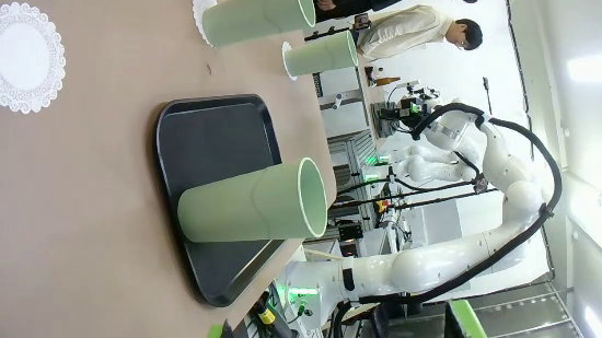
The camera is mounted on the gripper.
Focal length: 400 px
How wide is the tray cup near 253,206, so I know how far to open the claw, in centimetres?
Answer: 7.2 cm
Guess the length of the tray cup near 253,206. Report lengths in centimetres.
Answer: 17.0 cm
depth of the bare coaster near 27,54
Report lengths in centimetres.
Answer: 23.7 cm
